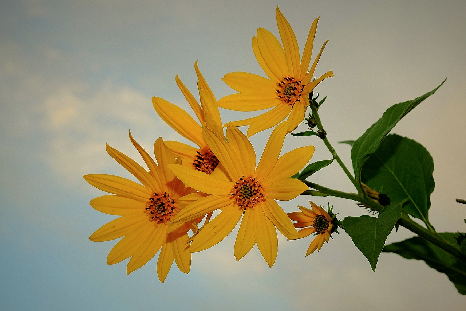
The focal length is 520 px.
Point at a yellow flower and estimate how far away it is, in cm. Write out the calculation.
Location: (144, 212)
Opposite edges: (130, 132), (161, 281)
Size in pixels = √((161 − 130)² + (281 − 132)²) = 152 px
Real size ≈ 7.7 cm
Depth = focal length × real size ÷ size in pixels = 520 × 7.7 ÷ 152 = 26.3 cm
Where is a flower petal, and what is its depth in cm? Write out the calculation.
Location: (288, 43)
Opposite edges: (277, 6), (297, 74)
Size in pixels = √((297 − 277)² + (74 − 6)²) = 71 px
Real size ≈ 3.8 cm
Depth = focal length × real size ÷ size in pixels = 520 × 3.8 ÷ 71 = 27.8 cm
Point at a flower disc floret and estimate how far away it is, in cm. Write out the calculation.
Location: (247, 193)
Opposite edges: (234, 203), (259, 183)
Size in pixels = √((259 − 234)² + (203 − 183)²) = 32 px
Real size ≈ 1.5 cm
Depth = focal length × real size ÷ size in pixels = 520 × 1.5 ÷ 32 = 24.4 cm
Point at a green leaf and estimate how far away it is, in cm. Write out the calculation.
Location: (381, 131)
Opposite edges: (352, 167), (446, 79)
Size in pixels = √((446 − 352)² + (167 − 79)²) = 129 px
Real size ≈ 7.0 cm
Depth = focal length × real size ÷ size in pixels = 520 × 7.0 ÷ 129 = 28.2 cm
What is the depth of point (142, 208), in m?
0.28
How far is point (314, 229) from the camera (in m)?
0.27
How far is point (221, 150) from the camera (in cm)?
24.3
